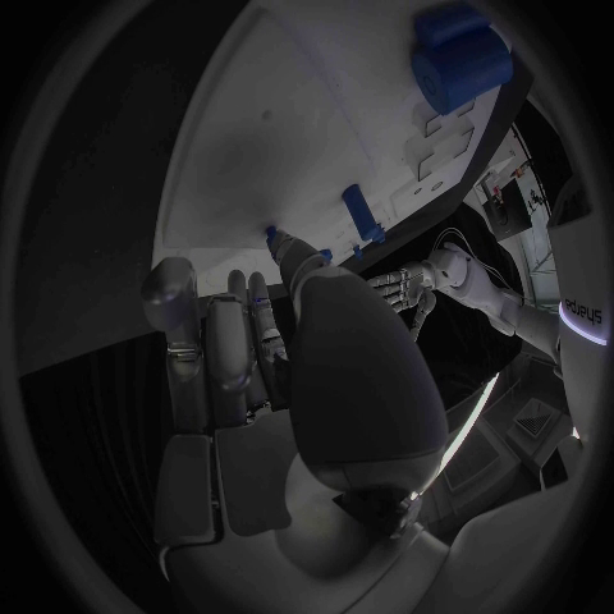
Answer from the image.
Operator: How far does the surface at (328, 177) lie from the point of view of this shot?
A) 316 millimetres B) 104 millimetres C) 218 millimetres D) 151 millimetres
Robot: B
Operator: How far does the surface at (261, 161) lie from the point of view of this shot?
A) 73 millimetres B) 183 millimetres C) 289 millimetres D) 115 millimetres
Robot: A
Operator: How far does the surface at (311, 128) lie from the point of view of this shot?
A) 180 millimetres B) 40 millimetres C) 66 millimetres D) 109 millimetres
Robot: C
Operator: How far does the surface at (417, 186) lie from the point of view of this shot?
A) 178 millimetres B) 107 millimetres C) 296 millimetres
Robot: A
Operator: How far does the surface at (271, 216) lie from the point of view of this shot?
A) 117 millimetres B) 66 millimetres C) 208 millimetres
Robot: A
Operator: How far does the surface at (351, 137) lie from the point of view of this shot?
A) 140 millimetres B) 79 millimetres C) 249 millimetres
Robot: B
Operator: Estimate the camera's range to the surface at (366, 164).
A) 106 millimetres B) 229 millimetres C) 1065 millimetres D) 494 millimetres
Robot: A
